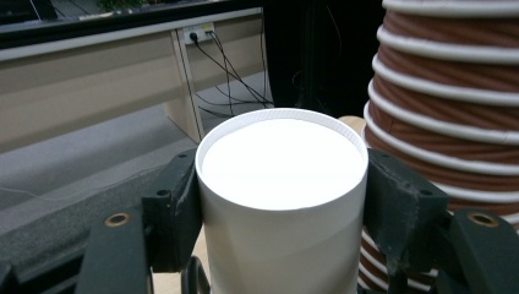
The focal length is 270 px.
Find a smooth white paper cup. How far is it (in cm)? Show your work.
Pixel: (282, 159)
Edge pixels: (202, 201), (362, 201)
Span in pixels = 362 − 202 = 160 px
Real span ≈ 4.9 cm
Depth = focal length × real span ÷ span in pixels = 270 × 4.9 ÷ 160 = 8.3 cm
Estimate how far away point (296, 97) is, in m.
1.53
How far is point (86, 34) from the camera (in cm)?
71.3
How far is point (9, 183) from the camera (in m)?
1.42
